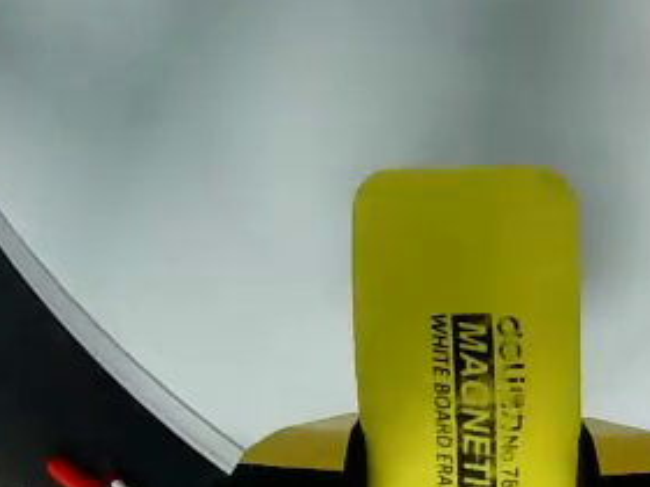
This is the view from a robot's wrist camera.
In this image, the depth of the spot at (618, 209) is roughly 16.1 centimeters.
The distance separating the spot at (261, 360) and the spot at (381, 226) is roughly 12.5 centimeters.
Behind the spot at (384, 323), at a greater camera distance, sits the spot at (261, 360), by 11.0 centimeters.
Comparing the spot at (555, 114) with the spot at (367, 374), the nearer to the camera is the spot at (367, 374).
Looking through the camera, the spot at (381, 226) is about 10.2 centimeters away.
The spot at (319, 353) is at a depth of 19.9 centimeters.
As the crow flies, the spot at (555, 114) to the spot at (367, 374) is 13.2 centimeters.
